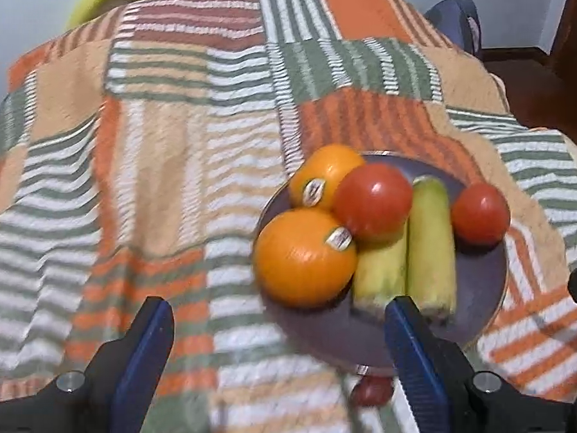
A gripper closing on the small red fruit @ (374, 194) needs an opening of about 4.9 cm.
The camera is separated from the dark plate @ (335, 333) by 25.1 cm.
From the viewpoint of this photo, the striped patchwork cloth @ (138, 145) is 36.2 cm away.
